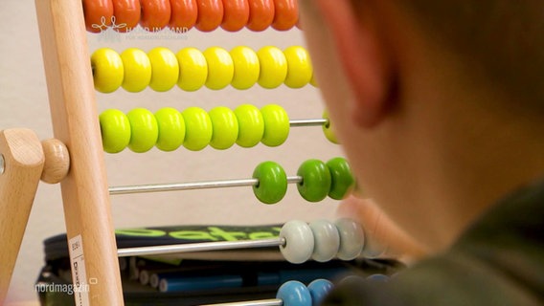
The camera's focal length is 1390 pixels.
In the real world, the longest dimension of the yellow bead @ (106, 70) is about 2.8 centimetres.
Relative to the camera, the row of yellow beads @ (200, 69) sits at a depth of 92.4 centimetres.
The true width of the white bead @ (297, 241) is 2.9 centimetres.
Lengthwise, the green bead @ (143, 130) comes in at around 2.8 centimetres.
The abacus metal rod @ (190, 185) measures 0.4 centimetres across.
